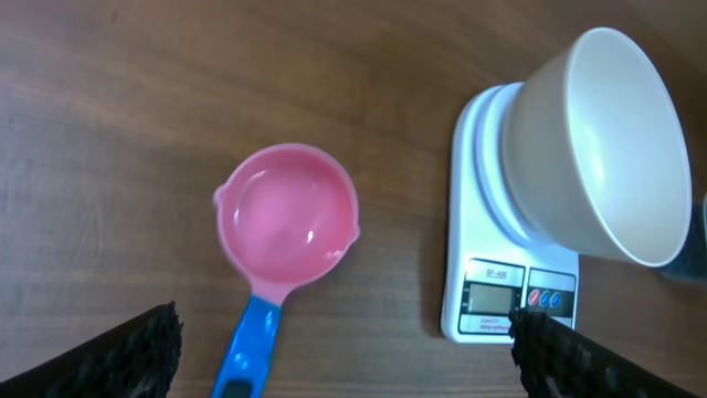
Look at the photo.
(1) The blue button @ (546, 293) is on the left or the right of the end effector?
Solution: right
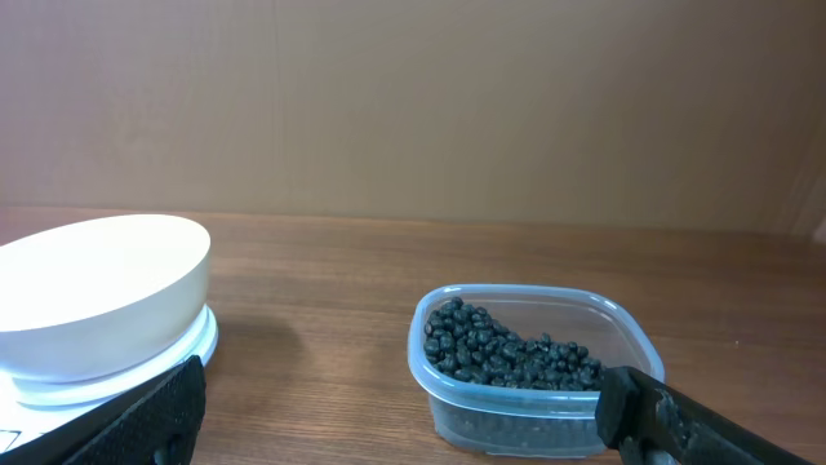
(2) The scale @ (41, 406) is on the left or the right of the end effector?
Solution: left
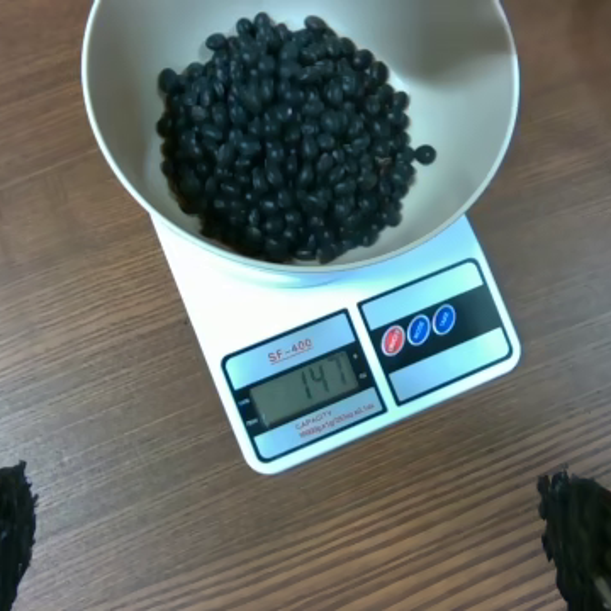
(3) The small white rectangular digital scale @ (340, 355) is on the left or the right of the end effector?
Solution: right
